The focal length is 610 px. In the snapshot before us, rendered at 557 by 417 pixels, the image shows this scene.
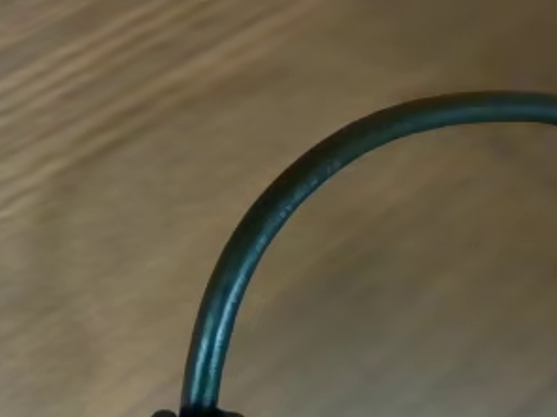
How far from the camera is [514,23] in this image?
0.174 meters

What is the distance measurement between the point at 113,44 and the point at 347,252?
0.074 m

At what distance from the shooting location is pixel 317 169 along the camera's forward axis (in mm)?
110

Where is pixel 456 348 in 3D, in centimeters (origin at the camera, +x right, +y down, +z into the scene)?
(4.1, 3.3, 14.9)

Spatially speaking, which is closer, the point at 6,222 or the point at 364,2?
the point at 6,222

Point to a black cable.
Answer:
[490,106]

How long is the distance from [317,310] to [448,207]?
0.043 meters

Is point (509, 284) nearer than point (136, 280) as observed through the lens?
No

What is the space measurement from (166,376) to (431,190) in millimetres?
78

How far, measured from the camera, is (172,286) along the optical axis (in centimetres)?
13.3

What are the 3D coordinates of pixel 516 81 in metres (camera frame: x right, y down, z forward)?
(0.062, -0.033, 0.170)

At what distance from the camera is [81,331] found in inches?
4.97

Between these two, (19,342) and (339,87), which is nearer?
(19,342)

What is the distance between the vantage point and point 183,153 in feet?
0.461

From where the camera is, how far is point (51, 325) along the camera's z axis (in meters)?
0.125

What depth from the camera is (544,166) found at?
16.6cm

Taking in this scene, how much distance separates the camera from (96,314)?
128 mm

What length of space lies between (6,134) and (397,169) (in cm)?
9.3
